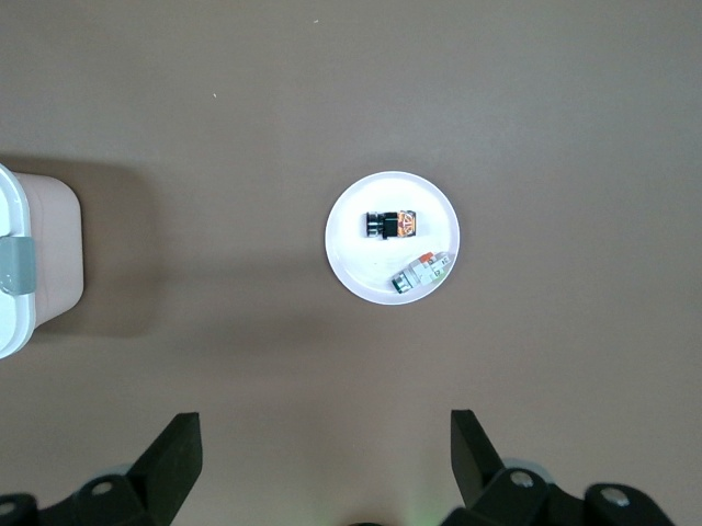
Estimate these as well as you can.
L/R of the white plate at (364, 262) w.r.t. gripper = right
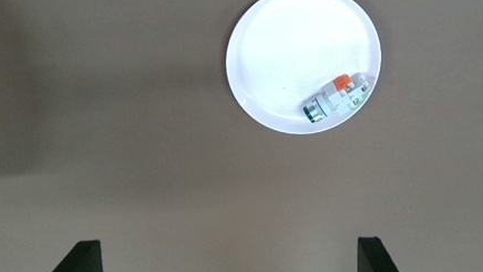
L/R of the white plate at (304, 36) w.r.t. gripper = right
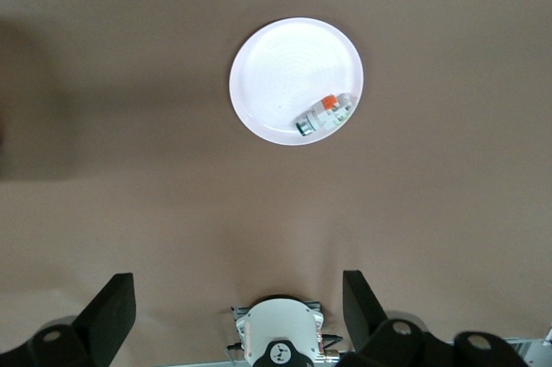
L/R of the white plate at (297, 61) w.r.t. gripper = right
